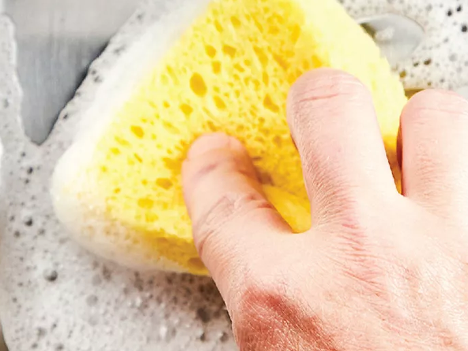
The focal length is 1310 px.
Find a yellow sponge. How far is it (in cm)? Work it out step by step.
Position in the image: (213, 98)
Edges: (73, 232), (339, 6)
Apparent size = sqrt((339 - 73)**2 + (232 - 6)**2) = 349 px
True size ~ 9.0 cm
Depth = focal length * true size / apparent size = 1310 * 9.0 / 349 = 33.8 cm
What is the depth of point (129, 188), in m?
0.339
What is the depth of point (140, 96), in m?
0.338
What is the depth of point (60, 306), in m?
0.358
